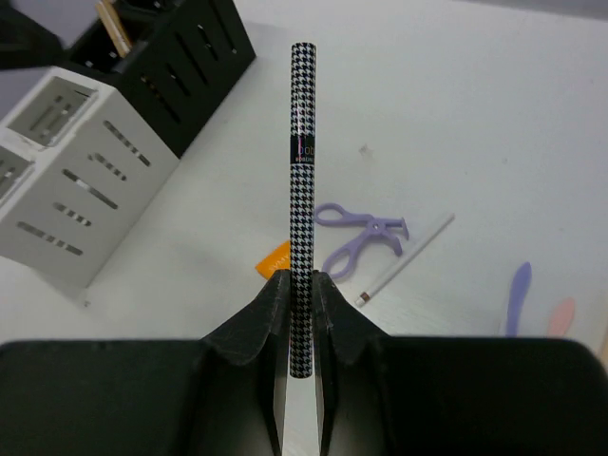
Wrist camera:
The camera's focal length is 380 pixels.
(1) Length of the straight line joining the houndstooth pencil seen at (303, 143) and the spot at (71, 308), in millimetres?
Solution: ~401 millimeters
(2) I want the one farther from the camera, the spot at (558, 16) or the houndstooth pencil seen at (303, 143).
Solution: the spot at (558, 16)
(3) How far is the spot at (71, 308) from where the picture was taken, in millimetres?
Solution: ~420 millimeters
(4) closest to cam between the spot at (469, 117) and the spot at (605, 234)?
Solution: the spot at (605, 234)
